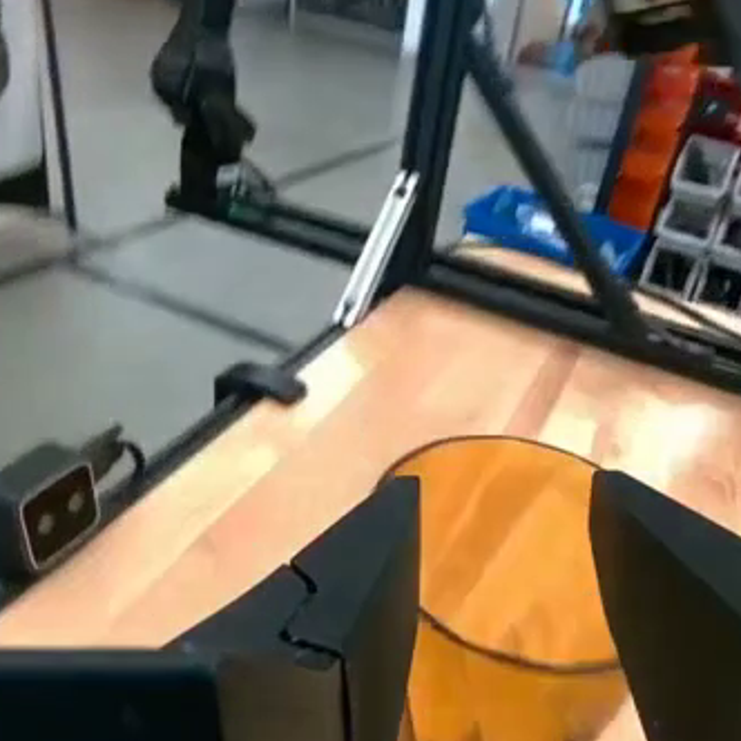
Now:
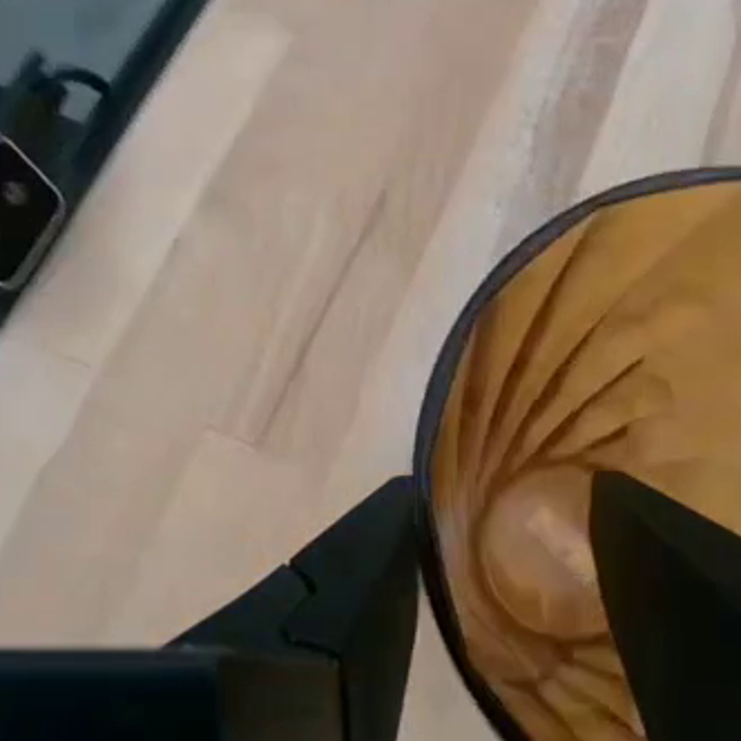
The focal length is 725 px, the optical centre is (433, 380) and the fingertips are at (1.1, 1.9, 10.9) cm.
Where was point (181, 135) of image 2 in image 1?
[191, 499]
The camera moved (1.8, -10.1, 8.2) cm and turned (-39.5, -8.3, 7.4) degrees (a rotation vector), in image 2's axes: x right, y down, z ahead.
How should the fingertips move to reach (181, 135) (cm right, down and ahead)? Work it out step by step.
Same point in image 1: (191, 499)
Lens distortion: small
Without the rotation = (191, 499) rotated by (39.5, 8.3, -7.4) degrees = (268, -6)
Parallax in y = -6 - 135 = -141 px
Pixels from centre = -6 - 380 = -386 px
Depth = (focal length * move down - pixels from centre * move ahead) / parallax = (725 * (-10.1) - (-386) * 8.2) / (-141) = (-7322.5 - (-3165.2)) / (-141) = -4157.3 / (-141) = 29.5 cm
Right of the camera = (x - centre x) * depth / focal length = (181 - 433) * 29.5 / 725 = -10.3 cm
Down from the camera = (y - centre y) * depth / focal length = (135 - 380) * 29.5 / 725 = -10.0 cm
Offset = (right, down, depth) - fingertips = (-10.3, -10.0, 29.5) - (1.1, 1.9, 10.9) = (-11.4, -11.9, 18.6) cm
Is that point where the fingertips would close? no
